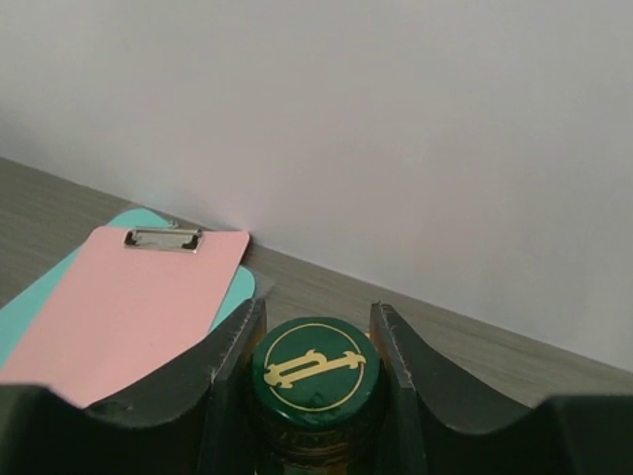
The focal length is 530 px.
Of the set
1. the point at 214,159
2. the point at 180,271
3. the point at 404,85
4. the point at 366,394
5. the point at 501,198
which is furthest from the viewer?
the point at 180,271

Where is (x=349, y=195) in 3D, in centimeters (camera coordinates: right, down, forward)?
(2.7, -3.4, 43.2)

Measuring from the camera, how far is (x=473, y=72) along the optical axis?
0.960 feet

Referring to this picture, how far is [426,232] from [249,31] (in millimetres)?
195

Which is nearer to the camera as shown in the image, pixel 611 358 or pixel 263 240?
pixel 611 358

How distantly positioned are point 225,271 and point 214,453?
0.474 metres

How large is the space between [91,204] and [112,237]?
0.083m

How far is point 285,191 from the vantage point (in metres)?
0.477

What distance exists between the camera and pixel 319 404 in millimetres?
100

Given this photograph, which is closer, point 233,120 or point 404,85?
point 404,85

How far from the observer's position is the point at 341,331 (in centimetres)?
11.0

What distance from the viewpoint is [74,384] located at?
19.94 inches

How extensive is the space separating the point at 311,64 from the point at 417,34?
8.2 centimetres

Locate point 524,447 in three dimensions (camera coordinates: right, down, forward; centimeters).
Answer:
(1.7, 1.7, 4.3)

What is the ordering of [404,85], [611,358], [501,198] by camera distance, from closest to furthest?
[404,85]
[501,198]
[611,358]

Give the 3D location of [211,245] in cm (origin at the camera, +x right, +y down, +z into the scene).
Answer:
(-11.3, 0.9, 58.2)

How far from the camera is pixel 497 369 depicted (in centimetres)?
43.2

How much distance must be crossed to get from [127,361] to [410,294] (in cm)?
27.6

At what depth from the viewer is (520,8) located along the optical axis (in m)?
0.254

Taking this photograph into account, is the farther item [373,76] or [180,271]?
[180,271]

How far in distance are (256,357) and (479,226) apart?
0.302 metres

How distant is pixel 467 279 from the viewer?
1.421ft

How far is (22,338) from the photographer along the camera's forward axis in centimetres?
56.3
